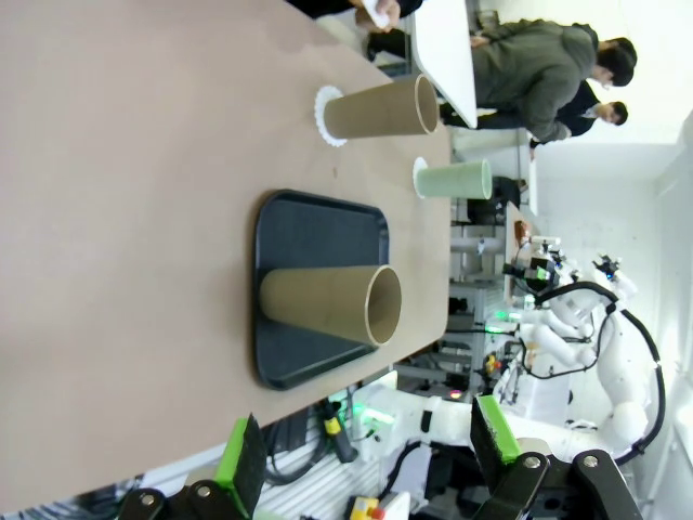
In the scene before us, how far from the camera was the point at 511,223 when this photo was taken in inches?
80.83

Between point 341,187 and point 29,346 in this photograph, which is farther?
point 341,187

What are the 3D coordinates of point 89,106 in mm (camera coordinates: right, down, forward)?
(-229, -142, 276)

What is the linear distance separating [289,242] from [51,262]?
0.31 metres

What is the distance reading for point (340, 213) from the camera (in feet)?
2.02

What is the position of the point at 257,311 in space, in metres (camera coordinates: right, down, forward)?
(-0.110, 0.055, 0.468)

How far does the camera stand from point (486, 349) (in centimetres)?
211.7

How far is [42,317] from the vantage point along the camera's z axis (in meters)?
0.25

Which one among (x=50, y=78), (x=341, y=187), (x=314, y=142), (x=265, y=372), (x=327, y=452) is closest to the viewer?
(x=50, y=78)

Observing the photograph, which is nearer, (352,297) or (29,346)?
(29,346)

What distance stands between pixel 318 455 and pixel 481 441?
2.620 ft

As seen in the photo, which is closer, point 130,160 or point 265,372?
point 130,160

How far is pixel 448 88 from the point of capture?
1.08 metres

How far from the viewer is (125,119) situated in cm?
31.0

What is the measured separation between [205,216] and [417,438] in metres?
0.77

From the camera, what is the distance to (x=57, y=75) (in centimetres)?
24.3

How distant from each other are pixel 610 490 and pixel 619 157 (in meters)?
4.32

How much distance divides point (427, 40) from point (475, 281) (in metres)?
1.76

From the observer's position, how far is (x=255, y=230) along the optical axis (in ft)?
1.51

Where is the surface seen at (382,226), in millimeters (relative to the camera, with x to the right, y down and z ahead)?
(65, -73, 724)

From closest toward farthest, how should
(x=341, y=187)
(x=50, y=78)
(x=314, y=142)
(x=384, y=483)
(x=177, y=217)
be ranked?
(x=50, y=78)
(x=177, y=217)
(x=314, y=142)
(x=341, y=187)
(x=384, y=483)

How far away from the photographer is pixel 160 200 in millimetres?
354

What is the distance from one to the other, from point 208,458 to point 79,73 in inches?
22.93
